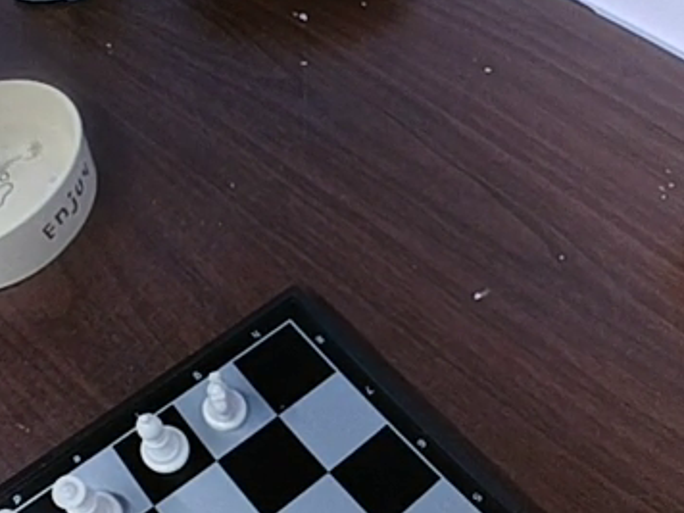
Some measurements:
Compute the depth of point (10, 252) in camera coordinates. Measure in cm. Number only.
29.9
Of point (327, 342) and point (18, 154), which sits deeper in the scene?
point (18, 154)
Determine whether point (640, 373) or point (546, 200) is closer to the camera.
point (640, 373)
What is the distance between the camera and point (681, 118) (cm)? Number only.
40.1
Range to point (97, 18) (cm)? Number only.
45.0
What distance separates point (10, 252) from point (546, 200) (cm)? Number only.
28.8
